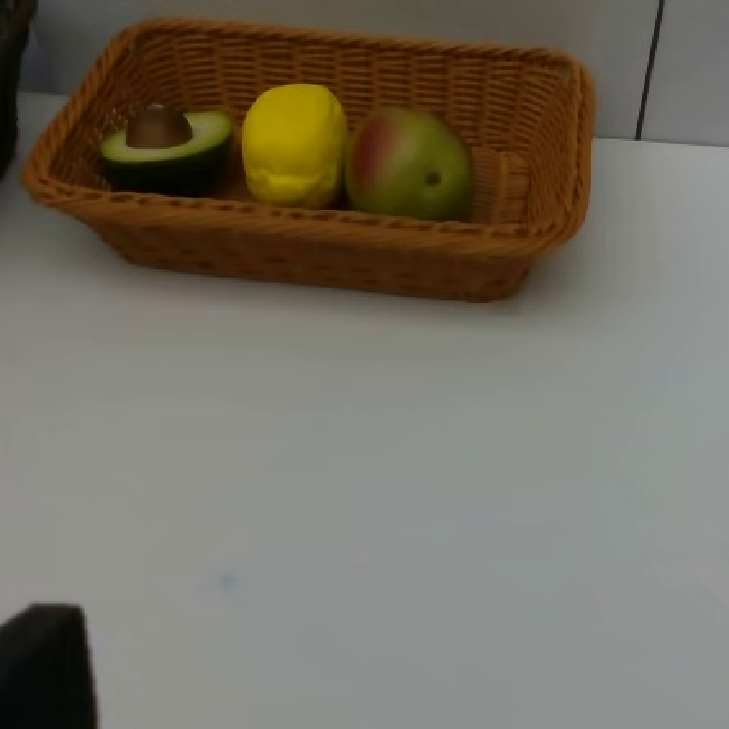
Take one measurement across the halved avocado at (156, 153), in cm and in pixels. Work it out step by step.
True span ≈ 6.7 cm
Edge pixels: (102, 153), (228, 153)
Span in pixels = 228 - 102 = 126 px
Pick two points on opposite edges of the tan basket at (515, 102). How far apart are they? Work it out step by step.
True span ≈ 28.6 cm
Edge pixels: (44, 133), (589, 182)
Span in pixels = √((589 - 44)² + (182 - 133)²) = 547 px
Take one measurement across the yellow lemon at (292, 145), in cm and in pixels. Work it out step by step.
True span ≈ 5.3 cm
Edge pixels: (243, 145), (344, 145)
Span in pixels = 344 - 243 = 101 px
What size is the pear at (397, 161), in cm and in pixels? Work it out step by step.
True span ≈ 6.4 cm
Edge pixels: (348, 156), (472, 171)
Span in pixels = √((472 - 348)² + (171 - 156)²) = 125 px
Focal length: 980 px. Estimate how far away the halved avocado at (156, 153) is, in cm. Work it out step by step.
Distance = focal length × true span / span in pixels = 980 × 6.7 / 126 = 52.1 cm
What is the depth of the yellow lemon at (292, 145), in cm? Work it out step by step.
Distance = focal length × true span / span in pixels = 980 × 5.3 / 101 = 51.4 cm
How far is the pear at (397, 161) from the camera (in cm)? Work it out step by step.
Distance = focal length × true span / span in pixels = 980 × 6.4 / 125 = 50.2 cm
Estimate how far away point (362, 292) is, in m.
0.539
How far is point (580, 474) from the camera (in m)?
0.450
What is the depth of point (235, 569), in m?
0.412
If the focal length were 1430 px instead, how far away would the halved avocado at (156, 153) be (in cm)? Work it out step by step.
Distance = focal length × true span / span in pixels = 1430 × 6.7 / 126 = 76.0 cm
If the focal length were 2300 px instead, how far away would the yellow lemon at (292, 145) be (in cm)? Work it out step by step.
Distance = focal length × true span / span in pixels = 2300 × 5.3 / 101 = 120.7 cm
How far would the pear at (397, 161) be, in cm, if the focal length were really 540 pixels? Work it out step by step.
Distance = focal length × true span / span in pixels = 540 × 6.4 / 125 = 27.6 cm
